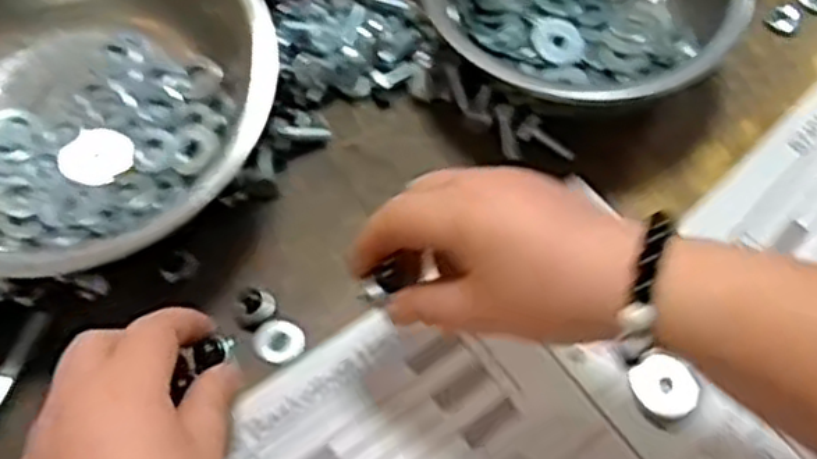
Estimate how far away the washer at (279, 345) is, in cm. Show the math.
Edges: (251, 341), (306, 341)
True size ≈ 2.5 cm
Size in the image = 306 - 251 = 55 px
Focal length ≈ 910 px
Depth = focal length × true size / size in the image = 910 × 2.5 / 55 = 41.4 cm
